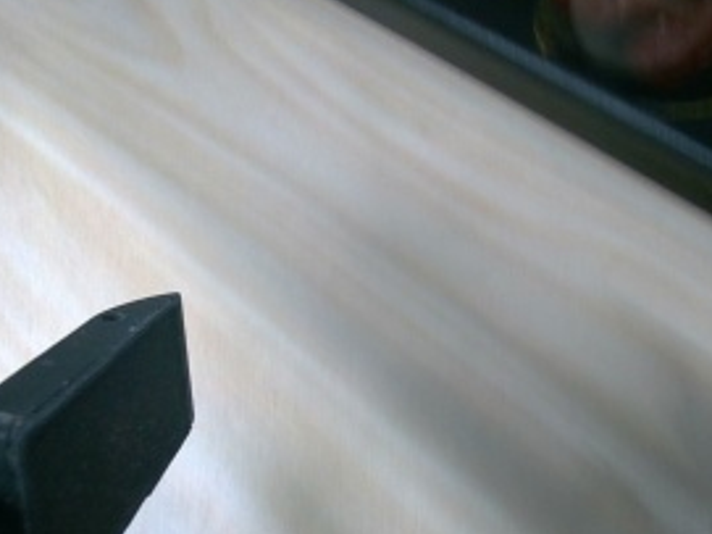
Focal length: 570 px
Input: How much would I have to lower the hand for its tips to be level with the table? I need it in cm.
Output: 2.2 cm
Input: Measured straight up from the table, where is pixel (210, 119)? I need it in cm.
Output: 0.0 cm
